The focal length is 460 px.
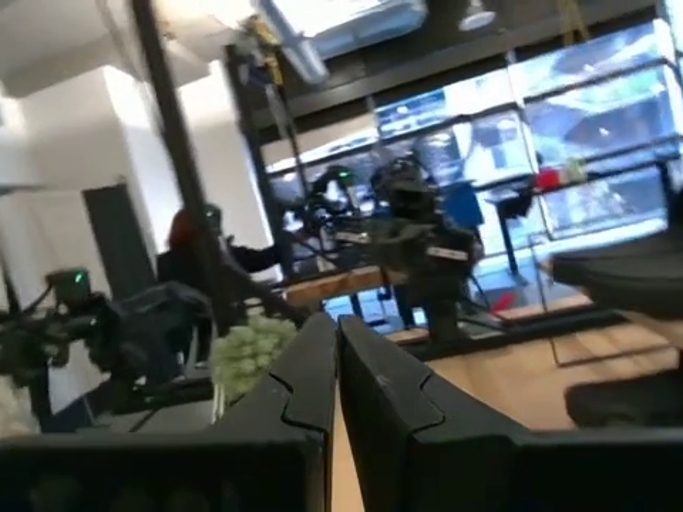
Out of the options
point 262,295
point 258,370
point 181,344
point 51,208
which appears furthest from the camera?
point 51,208

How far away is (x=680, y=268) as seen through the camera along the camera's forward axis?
13.59 inches

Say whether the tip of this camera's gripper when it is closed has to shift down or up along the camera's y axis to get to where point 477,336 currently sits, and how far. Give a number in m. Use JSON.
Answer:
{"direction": "down", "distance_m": 0.110}

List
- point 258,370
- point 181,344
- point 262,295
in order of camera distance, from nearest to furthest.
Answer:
1. point 258,370
2. point 262,295
3. point 181,344

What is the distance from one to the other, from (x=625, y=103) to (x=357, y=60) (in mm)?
2361

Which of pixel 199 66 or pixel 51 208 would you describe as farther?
pixel 199 66

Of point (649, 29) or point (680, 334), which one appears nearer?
point (680, 334)

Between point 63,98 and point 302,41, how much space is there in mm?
2042

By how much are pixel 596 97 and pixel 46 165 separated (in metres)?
4.726

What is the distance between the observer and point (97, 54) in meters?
3.573

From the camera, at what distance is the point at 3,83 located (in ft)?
11.960

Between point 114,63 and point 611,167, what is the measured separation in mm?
4240

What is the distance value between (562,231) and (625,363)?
3.941 meters

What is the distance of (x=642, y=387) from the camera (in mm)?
477

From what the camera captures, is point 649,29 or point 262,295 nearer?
point 262,295

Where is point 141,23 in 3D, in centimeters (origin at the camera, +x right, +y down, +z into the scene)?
(-31.7, -36.9, 70.5)

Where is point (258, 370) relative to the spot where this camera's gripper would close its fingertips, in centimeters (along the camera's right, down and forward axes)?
(-11.9, 14.4, 54.0)

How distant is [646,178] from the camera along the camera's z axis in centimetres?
410.1

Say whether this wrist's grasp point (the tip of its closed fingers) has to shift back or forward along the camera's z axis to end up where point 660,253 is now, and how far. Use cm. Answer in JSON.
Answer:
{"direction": "forward", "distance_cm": 28.2}

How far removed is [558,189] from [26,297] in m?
4.212

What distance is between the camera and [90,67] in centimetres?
358.0

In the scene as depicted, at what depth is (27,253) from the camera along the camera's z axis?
2.872m

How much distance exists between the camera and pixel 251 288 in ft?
2.619

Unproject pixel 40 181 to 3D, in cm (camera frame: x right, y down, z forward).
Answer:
(-250.4, -62.3, 363.8)

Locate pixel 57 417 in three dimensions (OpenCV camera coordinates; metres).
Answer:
(-1.789, 1.020, 2.766)

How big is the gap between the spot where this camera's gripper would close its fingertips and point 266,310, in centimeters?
70.4

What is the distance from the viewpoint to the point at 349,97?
4.540 m
